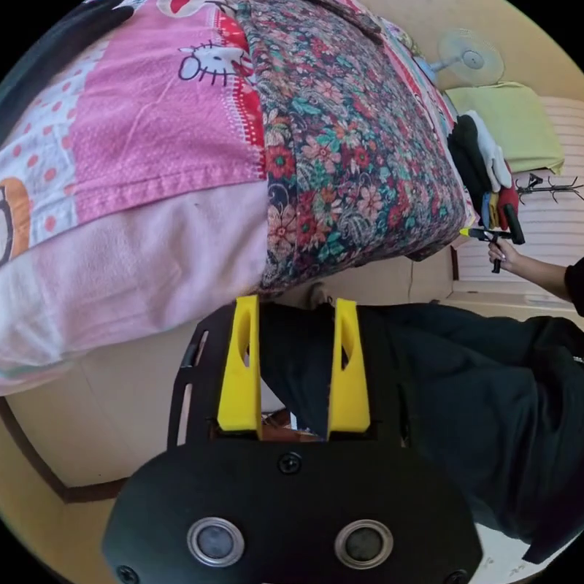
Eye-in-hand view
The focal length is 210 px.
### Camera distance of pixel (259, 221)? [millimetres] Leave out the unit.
130

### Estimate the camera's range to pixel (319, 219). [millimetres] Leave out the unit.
149

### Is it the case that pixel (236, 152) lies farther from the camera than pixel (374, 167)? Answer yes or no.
No.

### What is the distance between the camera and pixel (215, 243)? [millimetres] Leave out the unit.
117

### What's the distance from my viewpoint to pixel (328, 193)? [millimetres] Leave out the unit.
146

